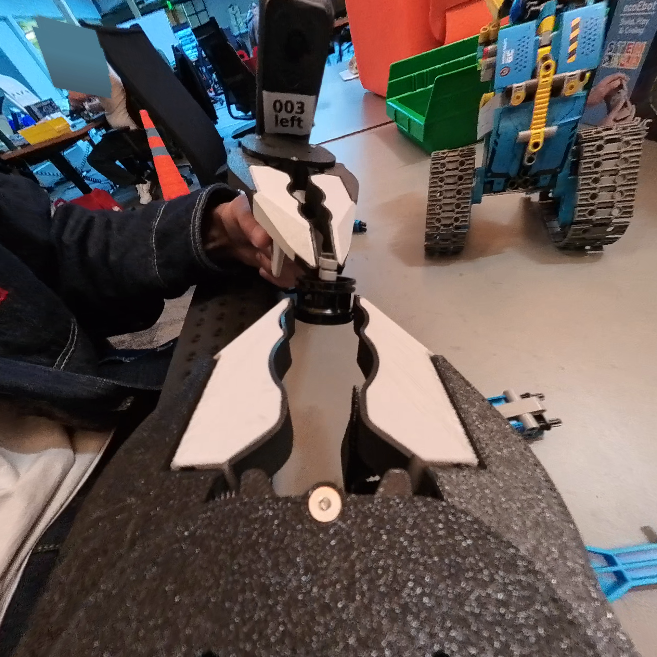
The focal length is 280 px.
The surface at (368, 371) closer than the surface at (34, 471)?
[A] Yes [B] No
A

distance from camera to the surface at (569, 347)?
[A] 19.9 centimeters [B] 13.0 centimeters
A

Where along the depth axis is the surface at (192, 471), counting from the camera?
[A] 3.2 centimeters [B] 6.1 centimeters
B

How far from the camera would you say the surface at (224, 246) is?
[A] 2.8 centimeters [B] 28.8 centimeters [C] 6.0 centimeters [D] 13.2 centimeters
B

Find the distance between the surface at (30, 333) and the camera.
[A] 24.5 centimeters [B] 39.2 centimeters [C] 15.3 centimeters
A

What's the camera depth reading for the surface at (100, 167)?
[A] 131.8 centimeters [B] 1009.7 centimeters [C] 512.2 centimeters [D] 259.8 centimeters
D

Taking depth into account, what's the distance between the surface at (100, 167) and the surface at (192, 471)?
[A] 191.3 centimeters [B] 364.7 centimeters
B

